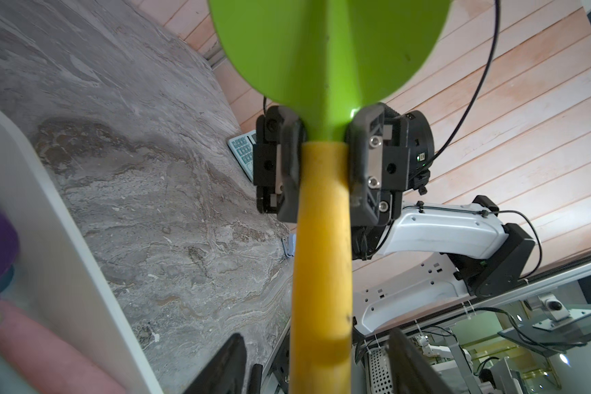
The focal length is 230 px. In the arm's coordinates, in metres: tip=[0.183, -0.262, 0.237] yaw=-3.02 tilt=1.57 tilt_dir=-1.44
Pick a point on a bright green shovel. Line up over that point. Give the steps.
Bright green shovel: at (337, 73)
Where the gripper would land: below the image
Gap right in the image ≈ -0.073 m
Gap up in the image ≈ 0.034 m
Image right, in the arm's axes = (cos(yaw), sin(yaw)) = (cos(-3.02), sin(-3.02)) = (-0.993, -0.121)
Image up, in the arm's axes = (-sin(yaw), cos(yaw)) = (0.121, -0.993)
Move = gap right * image right + gap up * image up = -0.073 * (-0.993, -0.121) + 0.034 * (0.121, -0.993) = (0.077, -0.025) m
Goal = tip + move = (0.183, -0.262) + (0.077, -0.025) = (0.260, -0.287) m
Distance to move = sqrt(0.077^2 + (-0.025)^2) = 0.081 m
Already lined up (within 0.02 m)? 0.081 >= 0.02, so no
